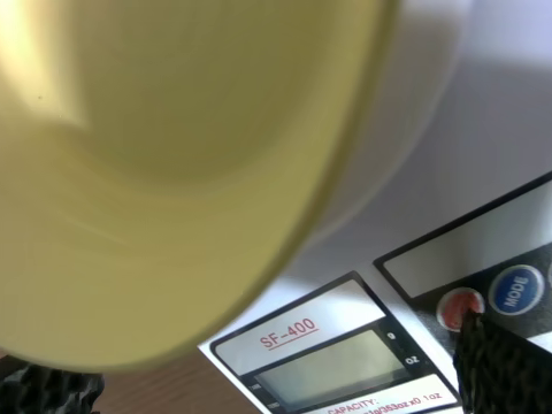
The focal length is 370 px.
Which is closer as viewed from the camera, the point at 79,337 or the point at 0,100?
the point at 79,337

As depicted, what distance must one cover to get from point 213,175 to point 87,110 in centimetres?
3.8

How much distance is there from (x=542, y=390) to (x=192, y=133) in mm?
90

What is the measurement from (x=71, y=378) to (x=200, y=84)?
0.243 feet

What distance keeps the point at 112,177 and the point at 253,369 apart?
8.3 cm

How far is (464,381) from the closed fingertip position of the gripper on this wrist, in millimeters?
50

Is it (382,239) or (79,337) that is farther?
(382,239)

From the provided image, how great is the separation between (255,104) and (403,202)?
0.04 metres

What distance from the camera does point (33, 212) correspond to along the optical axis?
0.09 meters

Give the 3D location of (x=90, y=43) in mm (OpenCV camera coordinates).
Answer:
(-46, -40, 92)

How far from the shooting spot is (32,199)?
3.61 inches

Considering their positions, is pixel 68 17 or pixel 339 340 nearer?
pixel 68 17

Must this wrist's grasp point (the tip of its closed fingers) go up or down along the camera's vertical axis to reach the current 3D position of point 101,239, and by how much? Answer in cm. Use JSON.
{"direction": "up", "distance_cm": 2.6}

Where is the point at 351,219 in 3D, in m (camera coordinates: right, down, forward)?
(0.020, 0.003, 0.097)

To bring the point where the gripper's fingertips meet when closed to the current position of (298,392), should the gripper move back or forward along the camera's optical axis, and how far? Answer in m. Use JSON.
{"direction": "forward", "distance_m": 0.037}

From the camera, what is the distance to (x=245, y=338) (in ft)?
0.42

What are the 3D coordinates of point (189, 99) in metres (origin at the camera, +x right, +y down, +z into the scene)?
(-0.021, -0.026, 0.089)

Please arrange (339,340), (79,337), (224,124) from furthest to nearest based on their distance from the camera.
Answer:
(339,340), (224,124), (79,337)

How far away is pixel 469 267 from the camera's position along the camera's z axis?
0.300ft

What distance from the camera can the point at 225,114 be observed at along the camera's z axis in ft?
0.29

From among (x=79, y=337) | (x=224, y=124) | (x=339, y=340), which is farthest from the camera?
(x=339, y=340)

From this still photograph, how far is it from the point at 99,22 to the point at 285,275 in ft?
0.27

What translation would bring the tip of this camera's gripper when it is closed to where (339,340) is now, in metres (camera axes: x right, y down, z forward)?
(0.019, 0.008, 0.020)

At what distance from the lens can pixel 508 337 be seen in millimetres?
80

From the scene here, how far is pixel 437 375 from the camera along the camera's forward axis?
4.30 inches

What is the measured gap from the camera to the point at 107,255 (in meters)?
0.08

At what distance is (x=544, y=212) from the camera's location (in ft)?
0.27
